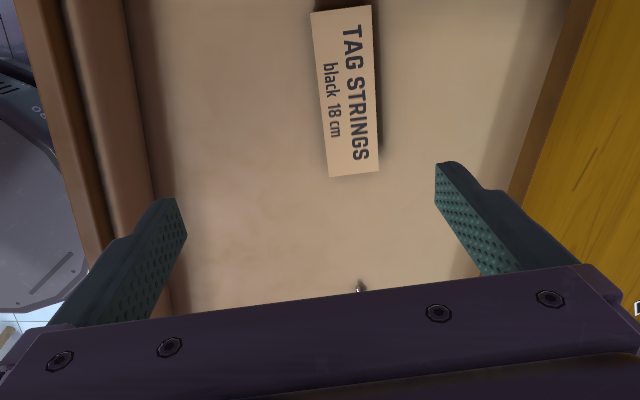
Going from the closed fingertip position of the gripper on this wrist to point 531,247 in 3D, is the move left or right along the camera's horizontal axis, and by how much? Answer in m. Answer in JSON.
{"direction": "right", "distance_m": 0.063}

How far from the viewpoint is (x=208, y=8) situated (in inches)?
9.43

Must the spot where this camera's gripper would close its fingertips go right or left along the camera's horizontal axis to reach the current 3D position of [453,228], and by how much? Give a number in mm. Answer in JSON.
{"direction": "right", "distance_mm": 57}

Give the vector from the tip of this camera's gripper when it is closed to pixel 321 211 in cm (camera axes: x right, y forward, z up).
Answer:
(0.7, 15.1, -1.0)

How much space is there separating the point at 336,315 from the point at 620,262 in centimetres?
25.0

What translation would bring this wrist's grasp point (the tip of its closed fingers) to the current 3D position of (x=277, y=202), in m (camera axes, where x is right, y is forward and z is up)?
(-0.030, 0.145, -0.002)

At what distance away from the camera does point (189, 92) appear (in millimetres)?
263

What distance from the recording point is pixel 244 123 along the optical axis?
0.276 meters

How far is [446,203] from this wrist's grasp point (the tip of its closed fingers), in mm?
58

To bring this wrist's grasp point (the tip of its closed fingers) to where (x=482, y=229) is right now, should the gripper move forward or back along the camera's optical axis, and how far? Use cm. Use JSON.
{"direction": "back", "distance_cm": 4.5}

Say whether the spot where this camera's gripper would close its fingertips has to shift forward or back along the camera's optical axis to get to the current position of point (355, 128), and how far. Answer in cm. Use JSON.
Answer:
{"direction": "forward", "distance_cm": 10.2}

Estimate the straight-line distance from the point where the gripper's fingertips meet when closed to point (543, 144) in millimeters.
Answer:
131

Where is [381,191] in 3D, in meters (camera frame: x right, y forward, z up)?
(0.051, 0.309, 0.007)

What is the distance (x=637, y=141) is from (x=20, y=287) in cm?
107.6

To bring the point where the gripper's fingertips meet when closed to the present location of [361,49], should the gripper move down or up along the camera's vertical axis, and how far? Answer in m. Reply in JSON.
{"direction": "up", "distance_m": 0.097}

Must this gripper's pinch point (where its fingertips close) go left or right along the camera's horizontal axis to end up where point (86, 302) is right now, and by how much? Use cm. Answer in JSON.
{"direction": "left", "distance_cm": 5.9}

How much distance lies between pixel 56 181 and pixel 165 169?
582mm

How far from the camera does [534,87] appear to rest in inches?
10.81

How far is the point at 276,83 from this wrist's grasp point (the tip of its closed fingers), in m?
0.132

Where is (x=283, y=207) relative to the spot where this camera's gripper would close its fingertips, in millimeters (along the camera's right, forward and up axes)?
(-25, 147, -6)
